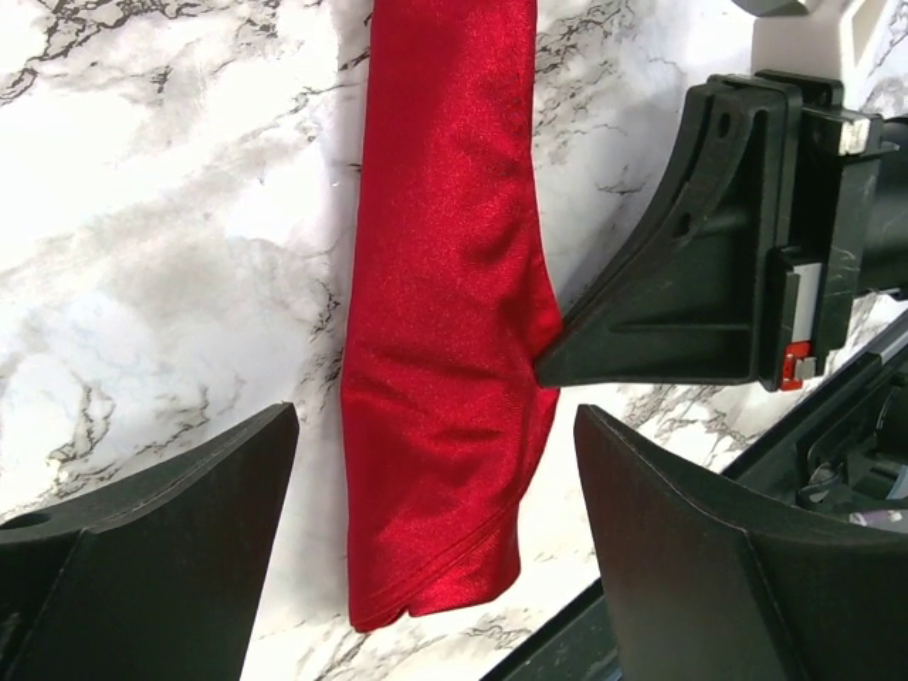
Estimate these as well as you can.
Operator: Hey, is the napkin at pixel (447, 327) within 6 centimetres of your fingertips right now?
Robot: Yes
